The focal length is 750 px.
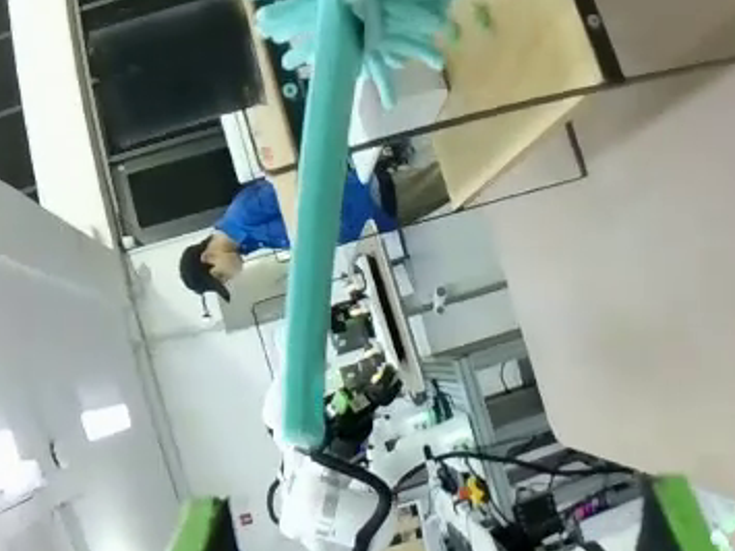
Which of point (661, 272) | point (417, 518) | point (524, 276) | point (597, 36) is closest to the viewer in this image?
point (597, 36)

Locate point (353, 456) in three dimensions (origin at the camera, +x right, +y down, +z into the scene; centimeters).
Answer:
(-2.3, 27.5, 110.8)

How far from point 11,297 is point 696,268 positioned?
3716 millimetres

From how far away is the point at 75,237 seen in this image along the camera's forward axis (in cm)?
520.7

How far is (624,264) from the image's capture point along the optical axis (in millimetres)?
788

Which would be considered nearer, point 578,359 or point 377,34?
point 377,34

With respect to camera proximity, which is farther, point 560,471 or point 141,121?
point 560,471

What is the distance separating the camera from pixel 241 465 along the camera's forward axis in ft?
20.349

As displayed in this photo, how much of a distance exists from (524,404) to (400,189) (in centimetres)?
91.7

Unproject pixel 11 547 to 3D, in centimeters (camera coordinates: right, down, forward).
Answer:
(-148.0, 111.0, 269.5)

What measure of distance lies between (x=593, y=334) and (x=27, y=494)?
117.07 inches

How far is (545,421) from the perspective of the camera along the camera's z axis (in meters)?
2.441

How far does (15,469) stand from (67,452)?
72.7 centimetres

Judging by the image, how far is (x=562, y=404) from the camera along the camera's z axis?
3.620ft

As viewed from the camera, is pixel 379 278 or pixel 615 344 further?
pixel 379 278

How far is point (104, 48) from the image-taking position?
45.9cm

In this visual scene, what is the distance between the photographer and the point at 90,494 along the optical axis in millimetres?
3871

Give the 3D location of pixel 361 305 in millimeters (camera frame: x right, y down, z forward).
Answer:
(-24, 111, 2760)

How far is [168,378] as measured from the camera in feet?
20.190

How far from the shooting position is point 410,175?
107.94 inches

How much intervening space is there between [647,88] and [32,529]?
319.1 centimetres

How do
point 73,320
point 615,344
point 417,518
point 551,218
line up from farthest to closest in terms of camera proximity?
point 73,320, point 417,518, point 551,218, point 615,344

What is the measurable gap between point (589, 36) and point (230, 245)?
245.1 centimetres
